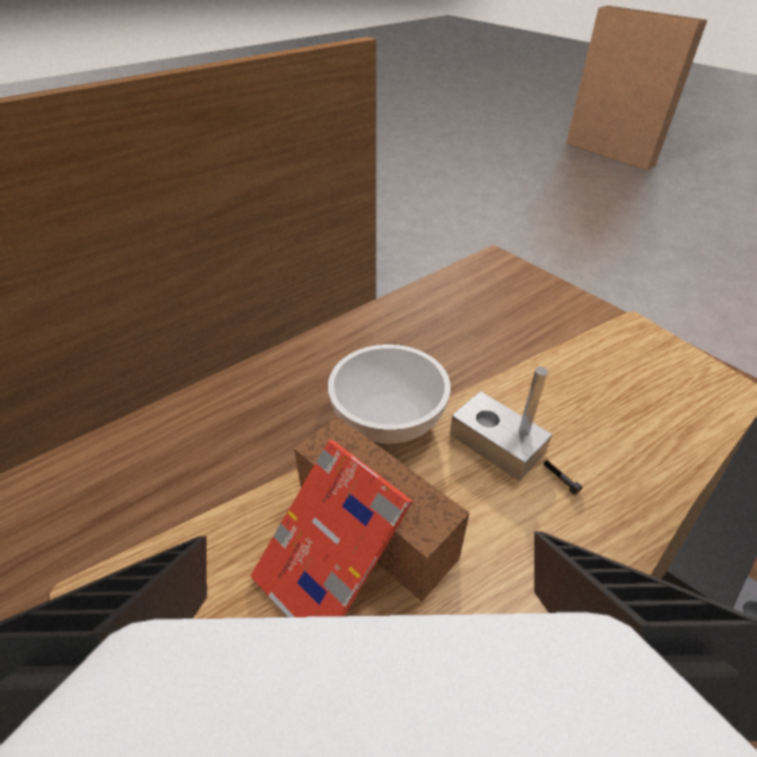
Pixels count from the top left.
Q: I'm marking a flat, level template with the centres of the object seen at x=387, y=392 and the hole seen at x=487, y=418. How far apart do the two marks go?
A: 87 mm
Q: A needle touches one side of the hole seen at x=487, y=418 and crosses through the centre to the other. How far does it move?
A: 20 mm
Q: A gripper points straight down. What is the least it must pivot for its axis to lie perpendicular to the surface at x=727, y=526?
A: 0 degrees
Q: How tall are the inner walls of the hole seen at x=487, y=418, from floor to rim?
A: 9 mm
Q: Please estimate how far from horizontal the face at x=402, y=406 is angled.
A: 0 degrees
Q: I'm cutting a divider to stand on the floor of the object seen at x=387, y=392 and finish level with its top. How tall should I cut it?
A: 40 mm
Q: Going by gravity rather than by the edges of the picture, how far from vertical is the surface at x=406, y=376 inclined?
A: 33 degrees
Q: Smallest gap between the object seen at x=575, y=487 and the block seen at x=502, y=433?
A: 5 mm
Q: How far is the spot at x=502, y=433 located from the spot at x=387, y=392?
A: 118 mm
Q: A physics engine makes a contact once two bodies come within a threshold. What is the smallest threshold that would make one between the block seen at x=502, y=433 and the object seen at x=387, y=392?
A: 8 mm
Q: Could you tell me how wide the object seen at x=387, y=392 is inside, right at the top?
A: 95 mm
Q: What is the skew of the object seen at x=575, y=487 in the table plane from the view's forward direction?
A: 35 degrees
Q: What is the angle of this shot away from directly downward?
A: 47 degrees
